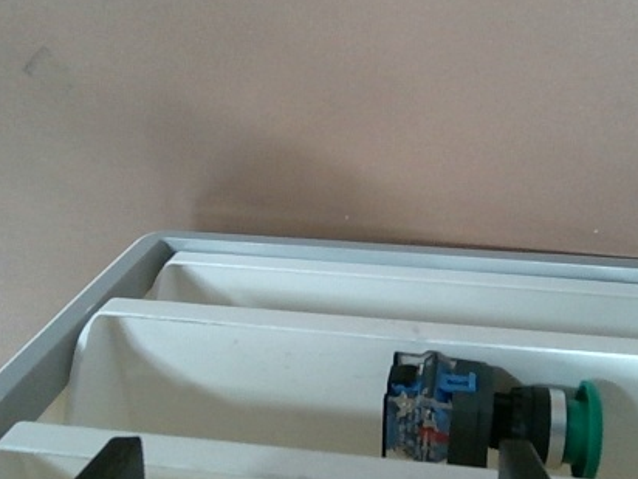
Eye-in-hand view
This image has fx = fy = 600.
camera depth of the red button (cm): Not in the image
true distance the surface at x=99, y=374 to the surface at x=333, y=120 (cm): 15
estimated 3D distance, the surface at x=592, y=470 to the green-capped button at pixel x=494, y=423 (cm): 4
